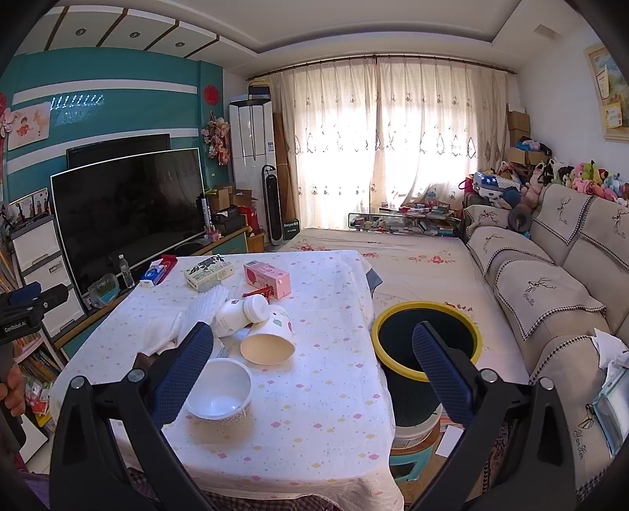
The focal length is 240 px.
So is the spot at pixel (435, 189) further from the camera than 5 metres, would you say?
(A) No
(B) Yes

(A)

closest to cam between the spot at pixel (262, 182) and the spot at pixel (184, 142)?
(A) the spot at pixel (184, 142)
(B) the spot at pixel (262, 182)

(A)

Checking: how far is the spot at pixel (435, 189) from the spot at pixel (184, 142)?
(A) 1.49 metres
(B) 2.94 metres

(B)

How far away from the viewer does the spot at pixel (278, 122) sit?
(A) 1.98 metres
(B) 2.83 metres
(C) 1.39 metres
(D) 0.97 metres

(B)

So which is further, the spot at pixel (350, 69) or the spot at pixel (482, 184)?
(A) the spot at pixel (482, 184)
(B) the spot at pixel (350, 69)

(B)

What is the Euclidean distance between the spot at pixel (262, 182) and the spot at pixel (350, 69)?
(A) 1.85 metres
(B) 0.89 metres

(A)

